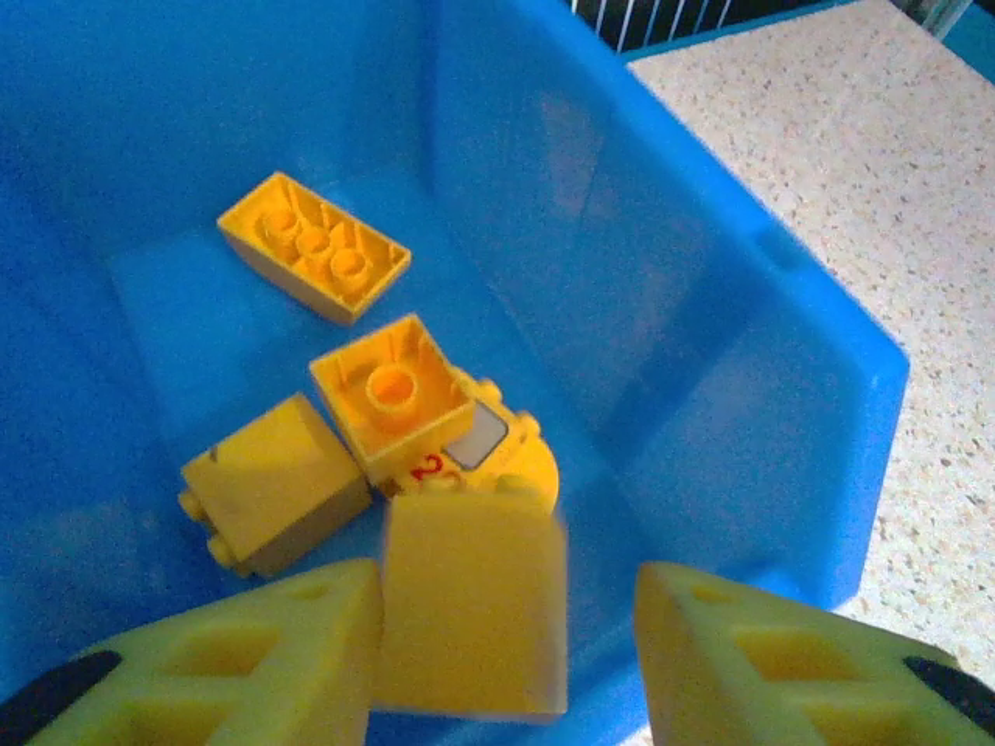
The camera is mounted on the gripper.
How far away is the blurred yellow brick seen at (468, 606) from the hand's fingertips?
approx 0.3 in
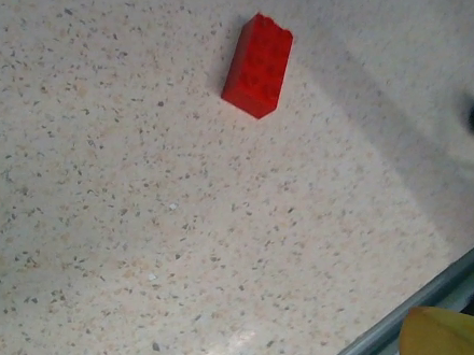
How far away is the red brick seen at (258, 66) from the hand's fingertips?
approx 8.3 in
